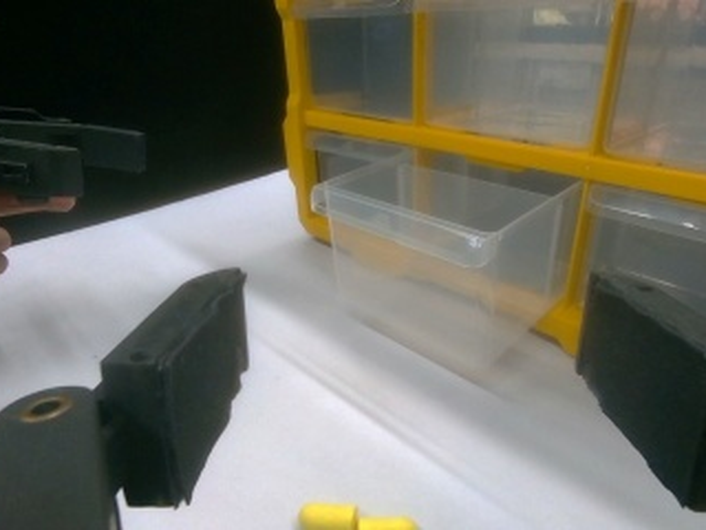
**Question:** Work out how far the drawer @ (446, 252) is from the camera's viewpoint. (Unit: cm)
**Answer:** 21.6 centimetres.

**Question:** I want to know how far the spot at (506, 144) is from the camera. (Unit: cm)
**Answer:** 27.8 centimetres.

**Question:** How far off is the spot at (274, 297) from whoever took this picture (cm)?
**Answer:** 37.2 centimetres.

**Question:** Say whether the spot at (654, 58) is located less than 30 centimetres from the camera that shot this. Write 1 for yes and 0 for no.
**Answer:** 1

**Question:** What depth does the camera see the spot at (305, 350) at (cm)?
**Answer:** 31.2 centimetres.

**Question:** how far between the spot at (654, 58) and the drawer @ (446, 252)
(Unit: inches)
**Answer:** 5.2 inches.

